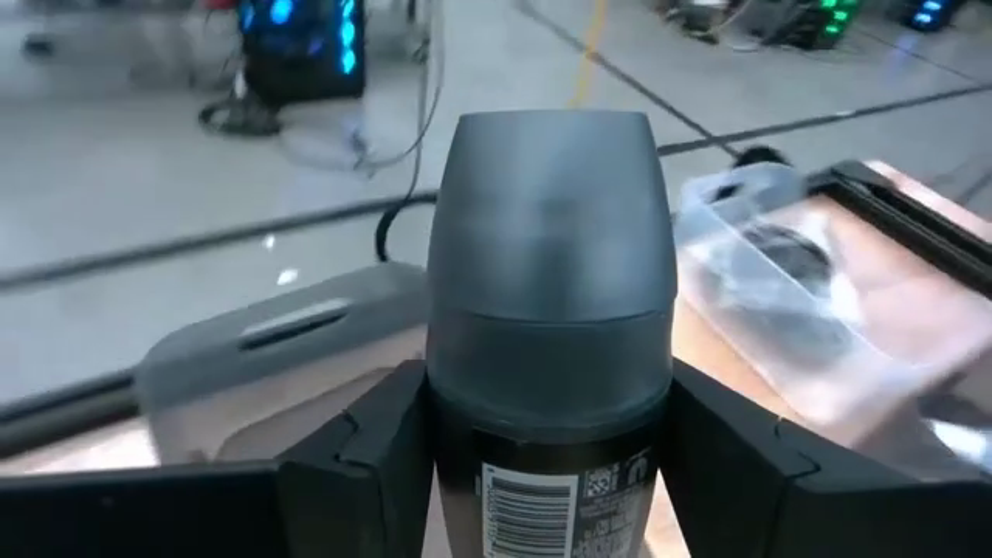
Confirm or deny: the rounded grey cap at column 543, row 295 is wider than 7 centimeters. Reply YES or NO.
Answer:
NO.
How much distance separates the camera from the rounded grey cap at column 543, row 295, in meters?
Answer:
Somewhere near 0.076 meters.
